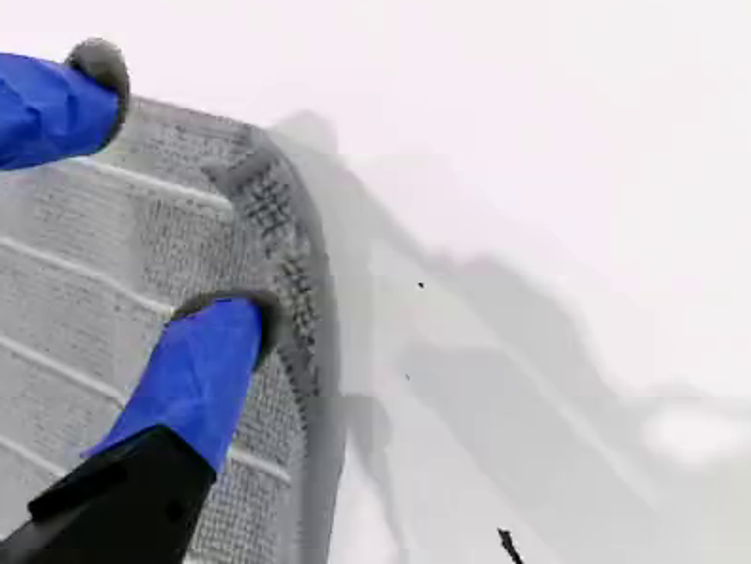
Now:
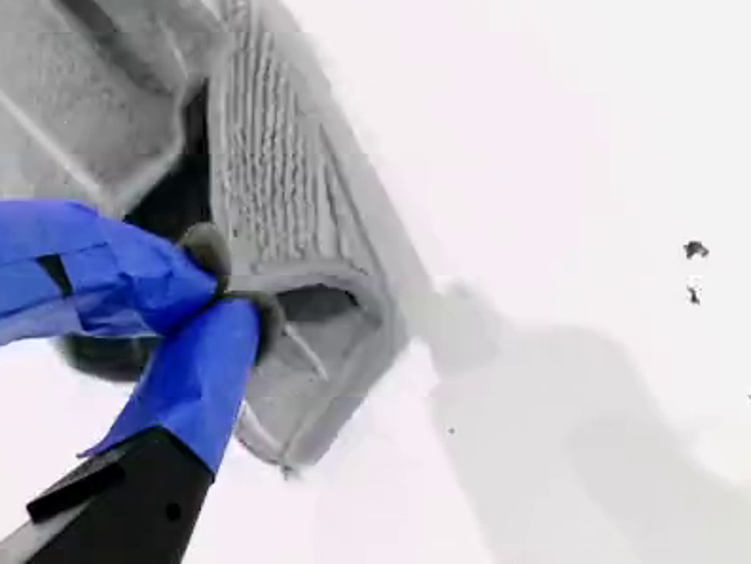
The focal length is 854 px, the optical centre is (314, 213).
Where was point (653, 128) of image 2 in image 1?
out of view
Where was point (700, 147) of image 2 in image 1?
out of view
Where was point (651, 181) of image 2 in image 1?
out of view
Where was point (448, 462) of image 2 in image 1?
out of view
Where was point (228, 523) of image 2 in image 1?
out of view
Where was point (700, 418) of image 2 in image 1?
out of view
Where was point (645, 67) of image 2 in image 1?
out of view
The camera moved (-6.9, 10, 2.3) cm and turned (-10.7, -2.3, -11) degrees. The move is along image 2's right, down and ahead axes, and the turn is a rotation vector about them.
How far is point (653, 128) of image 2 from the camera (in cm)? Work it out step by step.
Same point in image 1: out of view, so can't triangulate
Estimated depth ≈ 16.0 cm
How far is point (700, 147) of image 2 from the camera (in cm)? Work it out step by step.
Same point in image 1: out of view, so can't triangulate
Estimated depth ≈ 15.6 cm
